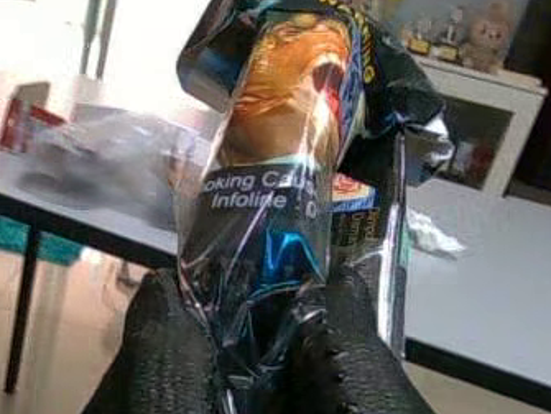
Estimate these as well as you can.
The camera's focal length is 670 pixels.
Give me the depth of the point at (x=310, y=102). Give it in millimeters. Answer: 109 millimeters.
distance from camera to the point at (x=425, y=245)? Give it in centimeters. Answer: 66.8 centimeters.
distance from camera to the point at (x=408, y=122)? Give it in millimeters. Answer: 144 millimeters.
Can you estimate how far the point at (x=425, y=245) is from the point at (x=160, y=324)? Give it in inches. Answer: 24.4 inches.
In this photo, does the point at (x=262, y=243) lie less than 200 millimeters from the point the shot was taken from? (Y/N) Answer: Y.
